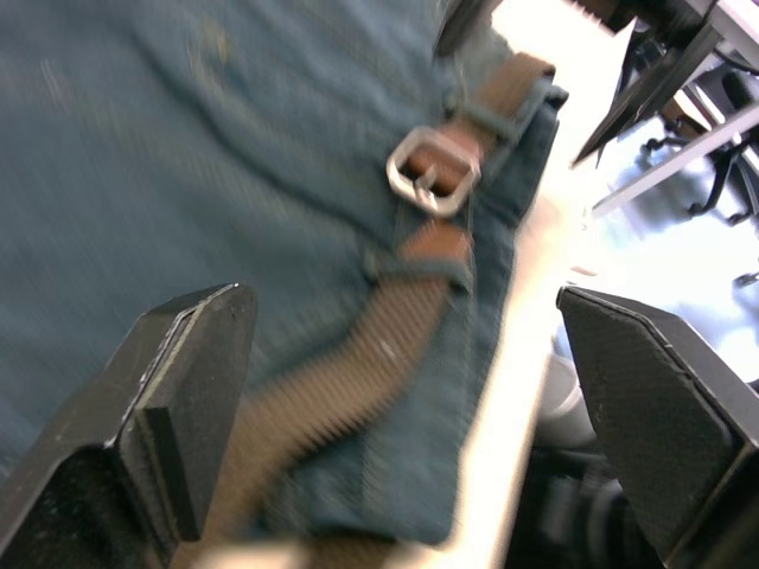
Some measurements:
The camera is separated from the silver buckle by 8.5 inches.
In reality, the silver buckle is 1.6 inches wide.
